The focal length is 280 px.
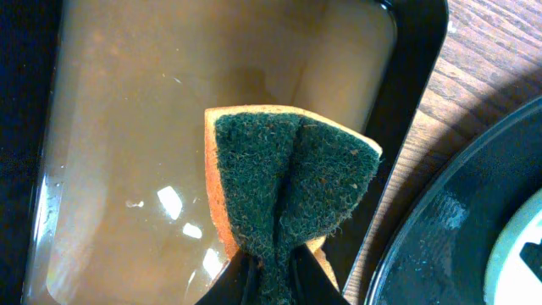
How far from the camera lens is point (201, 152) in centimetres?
16.4

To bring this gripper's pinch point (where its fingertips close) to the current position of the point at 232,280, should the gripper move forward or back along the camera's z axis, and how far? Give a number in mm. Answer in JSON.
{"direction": "back", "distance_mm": 31}

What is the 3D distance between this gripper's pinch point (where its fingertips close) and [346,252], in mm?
85

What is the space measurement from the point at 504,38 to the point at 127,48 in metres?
0.229

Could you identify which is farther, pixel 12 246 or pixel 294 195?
pixel 12 246

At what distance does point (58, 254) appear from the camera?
0.167 m

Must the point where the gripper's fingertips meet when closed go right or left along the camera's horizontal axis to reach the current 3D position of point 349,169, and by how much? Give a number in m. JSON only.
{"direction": "right", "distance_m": 0.024}

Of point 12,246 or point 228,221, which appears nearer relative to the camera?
point 228,221

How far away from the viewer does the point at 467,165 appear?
0.181 metres

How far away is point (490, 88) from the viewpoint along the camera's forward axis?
182mm

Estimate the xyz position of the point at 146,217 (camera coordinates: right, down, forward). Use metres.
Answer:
(-0.079, 0.040, 0.170)

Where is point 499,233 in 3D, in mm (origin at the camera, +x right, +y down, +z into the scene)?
(168, 59, 202)

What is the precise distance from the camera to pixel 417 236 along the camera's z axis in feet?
0.621

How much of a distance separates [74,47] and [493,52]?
0.248 m

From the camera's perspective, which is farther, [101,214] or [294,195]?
[101,214]

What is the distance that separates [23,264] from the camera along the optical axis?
6.31 inches

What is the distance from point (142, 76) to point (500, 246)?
0.267m

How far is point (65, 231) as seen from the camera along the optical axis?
0.164 m

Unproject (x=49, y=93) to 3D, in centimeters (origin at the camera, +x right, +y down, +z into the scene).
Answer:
(-11.7, -3.1, 14.2)

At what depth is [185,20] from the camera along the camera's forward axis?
146 mm

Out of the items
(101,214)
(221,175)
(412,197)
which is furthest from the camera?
(412,197)

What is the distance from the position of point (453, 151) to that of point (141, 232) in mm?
215

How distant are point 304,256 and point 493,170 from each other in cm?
18.0

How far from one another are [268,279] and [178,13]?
0.138 m

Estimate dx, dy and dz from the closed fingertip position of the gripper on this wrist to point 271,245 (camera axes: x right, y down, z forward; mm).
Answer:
(0, -7, -16)

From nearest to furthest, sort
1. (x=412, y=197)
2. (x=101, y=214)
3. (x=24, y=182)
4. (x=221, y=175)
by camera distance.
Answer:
(x=221, y=175)
(x=24, y=182)
(x=101, y=214)
(x=412, y=197)

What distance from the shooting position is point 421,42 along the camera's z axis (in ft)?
0.466
